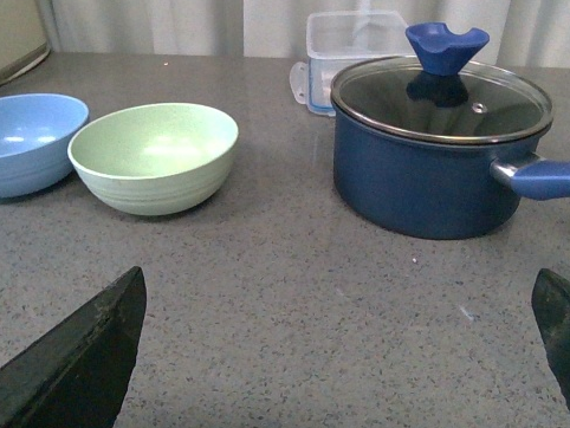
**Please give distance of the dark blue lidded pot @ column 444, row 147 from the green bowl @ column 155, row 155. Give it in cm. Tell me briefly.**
It comes to 26.0 cm.

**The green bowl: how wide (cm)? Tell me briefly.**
Maybe 12.3 cm.

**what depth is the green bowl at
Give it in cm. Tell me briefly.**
It's roughly 43.6 cm from the lens.

